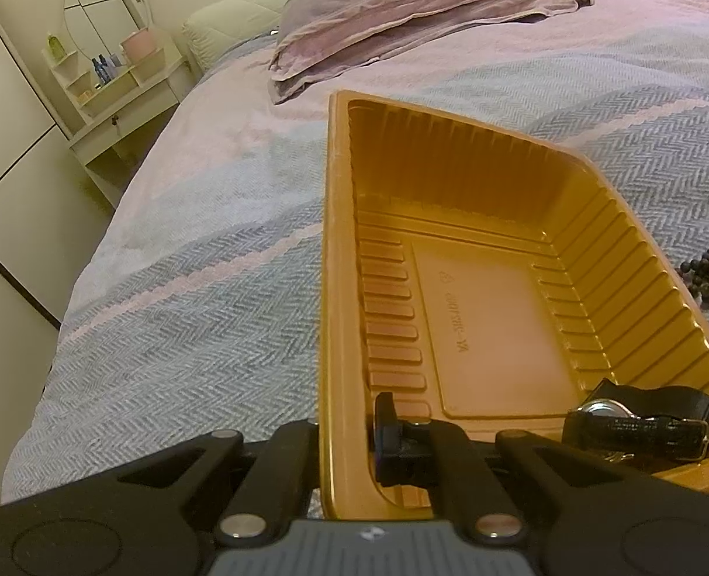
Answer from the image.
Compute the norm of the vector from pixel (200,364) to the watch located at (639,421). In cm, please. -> A string stretched from pixel (200,364) to the watch located at (639,421) would measure 33.6 centimeters.
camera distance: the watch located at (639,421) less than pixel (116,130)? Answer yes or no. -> Yes
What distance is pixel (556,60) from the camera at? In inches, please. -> Pixel (556,60) appears at a camera distance of 19.3 inches.
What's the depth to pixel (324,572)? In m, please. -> The distance between the lens and pixel (324,572) is 0.050 meters.
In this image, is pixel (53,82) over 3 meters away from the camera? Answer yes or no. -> No
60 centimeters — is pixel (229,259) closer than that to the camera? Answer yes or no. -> Yes
